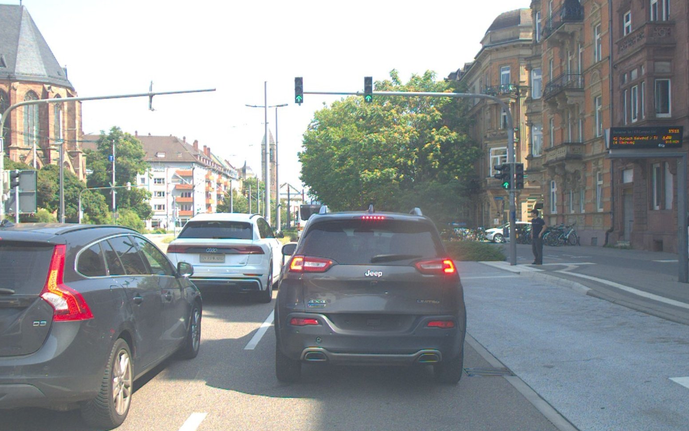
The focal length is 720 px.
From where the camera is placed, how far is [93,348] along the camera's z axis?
15.8 feet

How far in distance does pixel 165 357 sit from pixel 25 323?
6.69 feet

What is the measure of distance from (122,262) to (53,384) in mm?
1360

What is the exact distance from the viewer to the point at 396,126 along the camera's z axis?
62.7 m

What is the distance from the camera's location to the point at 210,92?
23146mm

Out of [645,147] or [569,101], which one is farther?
[569,101]

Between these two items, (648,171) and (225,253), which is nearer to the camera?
(225,253)

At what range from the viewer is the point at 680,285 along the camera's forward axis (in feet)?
48.2

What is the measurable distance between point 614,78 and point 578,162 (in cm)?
549

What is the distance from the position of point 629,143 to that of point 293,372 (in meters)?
12.1

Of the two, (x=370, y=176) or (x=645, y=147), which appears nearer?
(x=645, y=147)

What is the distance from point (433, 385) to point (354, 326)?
3.19 ft

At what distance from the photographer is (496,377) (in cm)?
730

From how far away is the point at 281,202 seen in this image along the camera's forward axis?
180 ft

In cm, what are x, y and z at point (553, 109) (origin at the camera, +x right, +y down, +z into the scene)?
(1242, -600, 4257)

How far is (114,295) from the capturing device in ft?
17.7

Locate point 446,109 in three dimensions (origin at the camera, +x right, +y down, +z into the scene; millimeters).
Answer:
(9772, -9596, 68230)

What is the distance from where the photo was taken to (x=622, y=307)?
39.1 feet

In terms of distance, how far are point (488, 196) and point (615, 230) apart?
28.3 metres

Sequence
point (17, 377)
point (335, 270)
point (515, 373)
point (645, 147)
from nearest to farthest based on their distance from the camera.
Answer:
point (17, 377) → point (335, 270) → point (515, 373) → point (645, 147)

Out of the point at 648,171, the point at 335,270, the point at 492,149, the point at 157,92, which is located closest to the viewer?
the point at 335,270

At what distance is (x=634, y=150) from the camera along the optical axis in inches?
626

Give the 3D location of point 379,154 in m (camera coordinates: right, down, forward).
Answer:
(3.40, -5.72, 70.16)
